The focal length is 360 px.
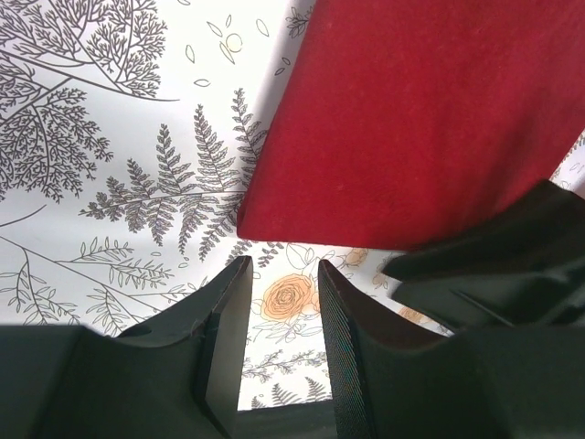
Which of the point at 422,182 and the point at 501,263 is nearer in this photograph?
the point at 501,263

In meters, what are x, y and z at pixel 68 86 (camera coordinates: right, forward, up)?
(-0.081, 0.133, 0.051)

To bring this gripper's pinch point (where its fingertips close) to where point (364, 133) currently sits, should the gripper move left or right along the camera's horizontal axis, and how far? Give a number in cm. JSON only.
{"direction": "right", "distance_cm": 4.3}

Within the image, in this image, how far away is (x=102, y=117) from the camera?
5.62 inches

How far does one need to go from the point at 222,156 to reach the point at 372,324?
119 mm

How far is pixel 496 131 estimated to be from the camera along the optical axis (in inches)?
9.29

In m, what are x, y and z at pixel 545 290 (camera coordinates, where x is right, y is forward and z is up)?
(0.147, 0.200, -0.038)

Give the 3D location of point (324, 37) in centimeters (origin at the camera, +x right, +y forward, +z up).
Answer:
(1.7, 15.0, 7.8)

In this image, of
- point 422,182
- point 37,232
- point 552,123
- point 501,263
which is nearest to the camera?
point 37,232

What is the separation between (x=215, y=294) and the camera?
0.333ft

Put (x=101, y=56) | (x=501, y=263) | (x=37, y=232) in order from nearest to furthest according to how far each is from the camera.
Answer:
1. (x=101, y=56)
2. (x=37, y=232)
3. (x=501, y=263)

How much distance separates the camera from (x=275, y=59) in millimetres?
161

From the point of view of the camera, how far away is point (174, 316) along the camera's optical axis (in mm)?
84

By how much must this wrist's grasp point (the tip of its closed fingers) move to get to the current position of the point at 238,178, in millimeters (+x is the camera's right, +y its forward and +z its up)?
(-23, 33, 40)

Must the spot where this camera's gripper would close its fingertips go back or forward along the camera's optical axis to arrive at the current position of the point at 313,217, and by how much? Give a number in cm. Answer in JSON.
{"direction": "forward", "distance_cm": 5.6}

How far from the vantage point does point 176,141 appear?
16.0 centimetres

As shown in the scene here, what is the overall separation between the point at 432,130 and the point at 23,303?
0.234m

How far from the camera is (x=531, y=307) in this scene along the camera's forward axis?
0.206 m

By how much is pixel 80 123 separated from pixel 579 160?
15.62 inches

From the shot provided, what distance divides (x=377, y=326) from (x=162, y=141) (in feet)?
0.407

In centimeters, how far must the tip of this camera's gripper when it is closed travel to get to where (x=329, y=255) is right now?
9.7

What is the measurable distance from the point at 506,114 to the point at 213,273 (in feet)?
0.700

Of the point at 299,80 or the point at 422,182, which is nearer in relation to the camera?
the point at 299,80

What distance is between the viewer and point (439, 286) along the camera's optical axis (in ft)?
0.684

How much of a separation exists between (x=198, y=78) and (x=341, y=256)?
148 mm

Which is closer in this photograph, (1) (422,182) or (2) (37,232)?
(2) (37,232)

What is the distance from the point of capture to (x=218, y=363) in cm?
7.8
